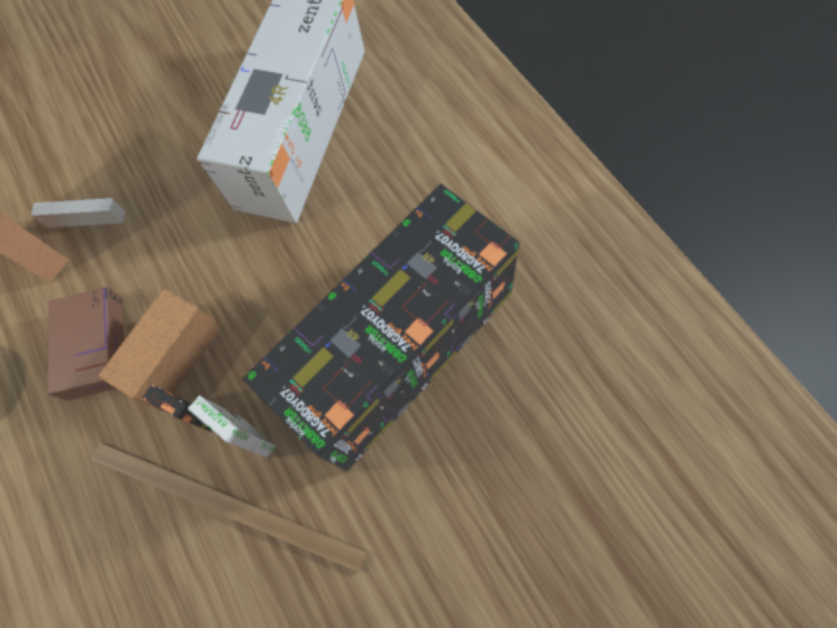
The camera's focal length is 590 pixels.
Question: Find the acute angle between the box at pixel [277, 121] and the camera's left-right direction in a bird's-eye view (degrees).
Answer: 74°

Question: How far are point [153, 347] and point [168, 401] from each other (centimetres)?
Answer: 5.0 cm

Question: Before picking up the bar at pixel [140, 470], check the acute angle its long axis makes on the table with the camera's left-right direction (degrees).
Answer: 20°

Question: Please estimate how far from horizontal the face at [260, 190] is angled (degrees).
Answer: 90°

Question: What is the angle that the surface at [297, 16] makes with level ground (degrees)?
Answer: 0°

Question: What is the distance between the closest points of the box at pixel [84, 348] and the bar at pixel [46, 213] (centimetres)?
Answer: 7.0 cm

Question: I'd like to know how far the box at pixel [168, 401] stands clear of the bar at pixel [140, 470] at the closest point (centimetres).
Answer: 3.5 cm

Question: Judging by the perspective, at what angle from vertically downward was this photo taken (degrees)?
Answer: 21°

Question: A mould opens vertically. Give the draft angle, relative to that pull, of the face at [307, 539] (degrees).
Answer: 90°

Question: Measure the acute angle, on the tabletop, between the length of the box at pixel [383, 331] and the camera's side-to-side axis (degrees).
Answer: 47°

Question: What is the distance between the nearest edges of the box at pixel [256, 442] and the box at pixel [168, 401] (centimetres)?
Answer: 1.3 cm

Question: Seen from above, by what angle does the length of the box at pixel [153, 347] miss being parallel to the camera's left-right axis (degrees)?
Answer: 60°

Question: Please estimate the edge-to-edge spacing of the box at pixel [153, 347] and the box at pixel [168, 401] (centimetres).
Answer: 1.4 cm

